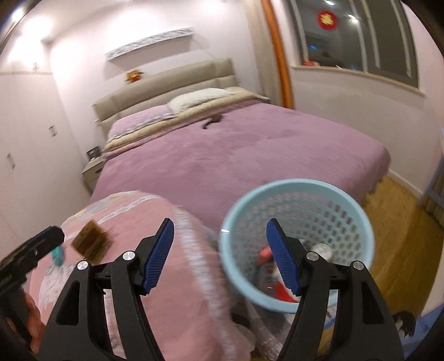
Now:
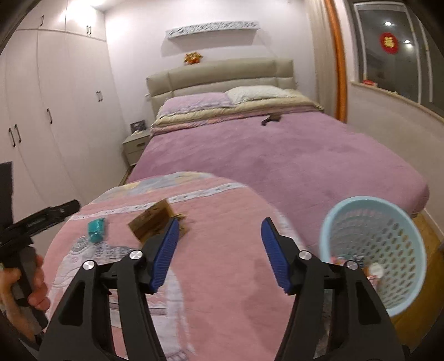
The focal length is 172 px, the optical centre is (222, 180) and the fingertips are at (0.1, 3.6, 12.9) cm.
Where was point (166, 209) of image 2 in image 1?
[95, 228]
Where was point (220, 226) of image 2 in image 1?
[134, 235]
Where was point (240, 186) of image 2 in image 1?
[152, 198]
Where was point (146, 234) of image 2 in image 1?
[86, 250]
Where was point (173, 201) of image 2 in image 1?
[105, 220]
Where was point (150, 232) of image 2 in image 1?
[89, 248]
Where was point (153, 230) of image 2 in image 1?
[92, 246]
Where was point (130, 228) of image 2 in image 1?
[75, 248]
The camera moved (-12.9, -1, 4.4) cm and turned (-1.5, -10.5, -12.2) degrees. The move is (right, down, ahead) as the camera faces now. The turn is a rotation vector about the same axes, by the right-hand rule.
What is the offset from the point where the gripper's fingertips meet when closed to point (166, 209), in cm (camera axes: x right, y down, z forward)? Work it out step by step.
Same point in image 1: (95, 228)
Lens distortion: too large to triangulate
Depth: about 27.5 cm
Right of the camera: about -9.3 cm
Down from the camera: about 4.8 cm
From the fingertips = (right, down, depth) - fingertips = (-9.3, 4.8, 27.5) - (0.1, 3.6, 12.9) = (-9.4, 1.2, 14.6) cm
Would closing now pinch that exact spot? no
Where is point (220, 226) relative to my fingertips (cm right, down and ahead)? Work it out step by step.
Same point in image 1: (134, 235)
Lens distortion: too large to triangulate
Depth: about 27.0 cm
Right of the camera: about -0.2 cm
Down from the camera: about 7.4 cm
From the fingertips = (right, down, depth) - fingertips = (-0.2, 7.4, 27.0) - (0.1, 3.6, 12.9) = (-0.3, 3.8, 14.1) cm
Would closing now pinch that exact spot? no
